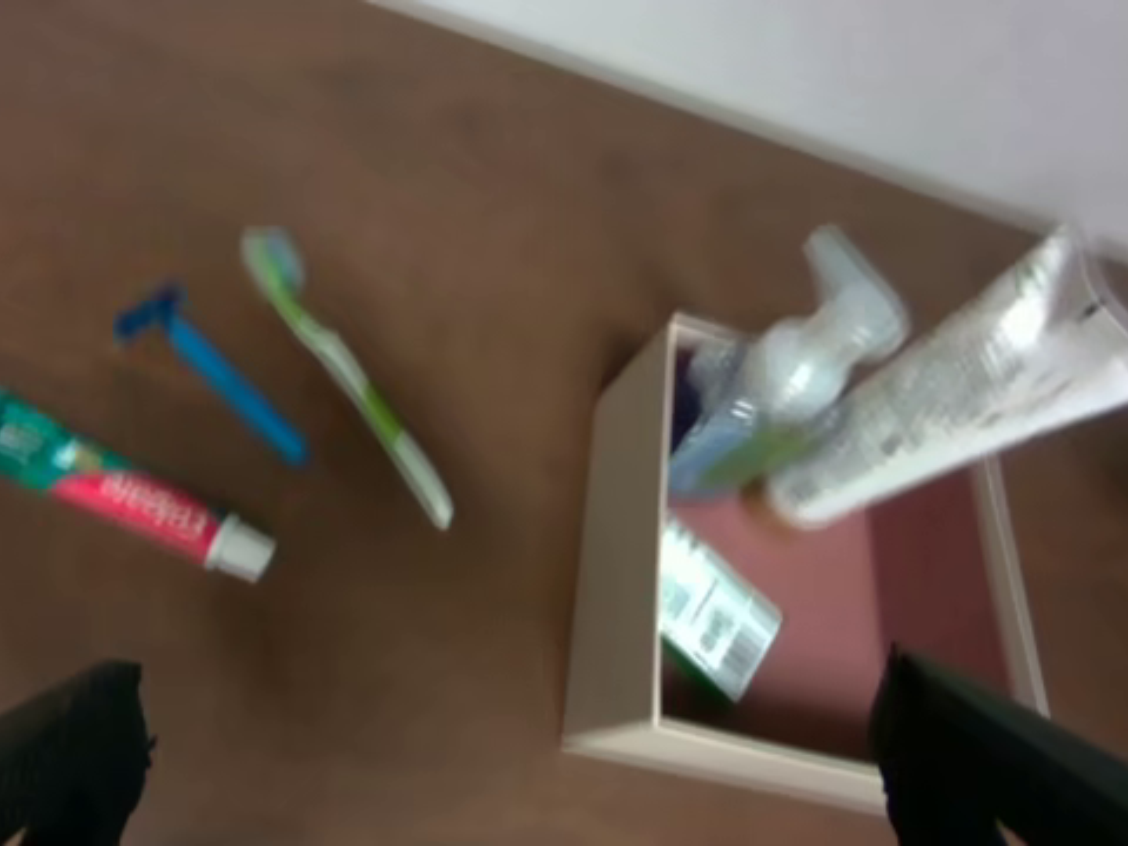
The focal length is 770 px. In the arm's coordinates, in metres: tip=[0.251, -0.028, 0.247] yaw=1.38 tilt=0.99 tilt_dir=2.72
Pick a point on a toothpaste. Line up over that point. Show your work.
Toothpaste: at (10, 442)
Going straight down, the gripper lands at: (284, 789)
Gap right in the image: about -0.135 m
Gap up in the image: about 0.132 m
Image right, in the arm's axes = (cos(yaw), sin(yaw)) = (cos(1.38), sin(1.38)) = (0.190, 0.982)
Image up, in the arm's axes = (-sin(yaw), cos(yaw)) = (-0.982, 0.190)
Move = gap right * image right + gap up * image up = -0.135 * (0.190, 0.982) + 0.132 * (-0.982, 0.190) = (-0.155, -0.107) m
Goal = tip + move = (0.251, -0.028) + (-0.155, -0.107) = (0.096, -0.135) m
Length of the move = sqrt((-0.155)^2 + (-0.107)^2) = 0.188 m
Lined up before moving (within 0.02 m)? 0.188 >= 0.02, so no
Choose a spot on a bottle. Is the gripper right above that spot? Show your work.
Bottle: at (767, 384)
Going straight down, the gripper lands at: (284, 789)
Gap right in the image: about 0.174 m
Gap up in the image: about 0.161 m
Image right, in the arm's axes = (cos(yaw), sin(yaw)) = (cos(1.38), sin(1.38)) = (0.190, 0.982)
Image up, in the arm's axes = (-sin(yaw), cos(yaw)) = (-0.982, 0.190)
Move = gap right * image right + gap up * image up = 0.174 * (0.190, 0.982) + 0.161 * (-0.982, 0.190) = (-0.125, 0.201) m
Goal = tip + move = (0.251, -0.028) + (-0.125, 0.201) = (0.126, 0.173) m
Length of the move = sqrt((-0.125)^2 + 0.201^2) = 0.237 m
Lined up (within 0.02 m)? 0.237 >= 0.02, so no
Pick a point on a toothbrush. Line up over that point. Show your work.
Toothbrush: at (271, 259)
Going straight down, the gripper lands at: (284, 789)
Gap right in the image: about -0.043 m
Gap up in the image: about 0.254 m
Image right, in the arm's axes = (cos(yaw), sin(yaw)) = (cos(1.38), sin(1.38)) = (0.190, 0.982)
Image up, in the arm's axes = (-sin(yaw), cos(yaw)) = (-0.982, 0.190)
Move = gap right * image right + gap up * image up = -0.043 * (0.190, 0.982) + 0.254 * (-0.982, 0.190) = (-0.258, 0.006) m
Goal = tip + move = (0.251, -0.028) + (-0.258, 0.006) = (-0.007, -0.022) m
Length of the move = sqrt((-0.258)^2 + 0.006^2) = 0.258 m
Lined up before moving (within 0.02 m)? 0.258 >= 0.02, so no
